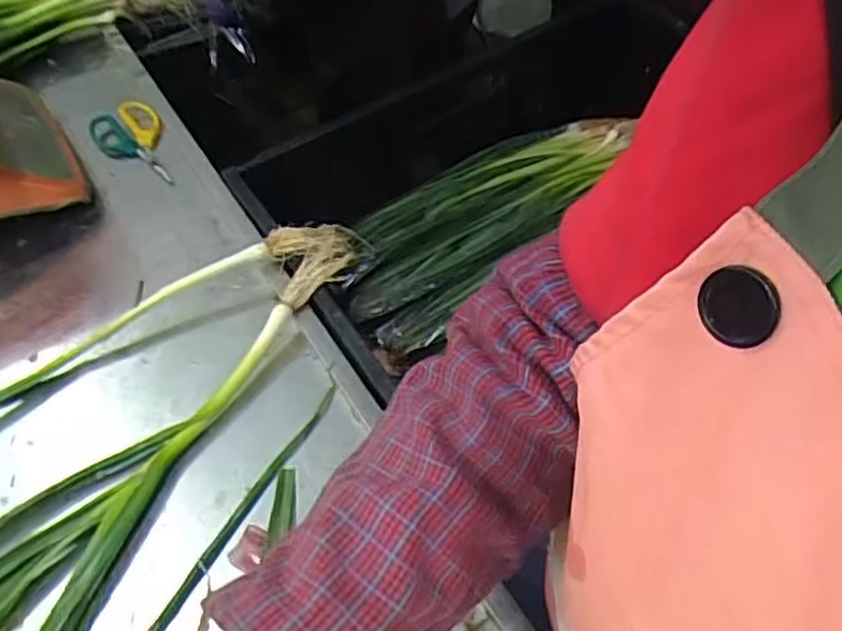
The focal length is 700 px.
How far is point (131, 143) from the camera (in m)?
0.834
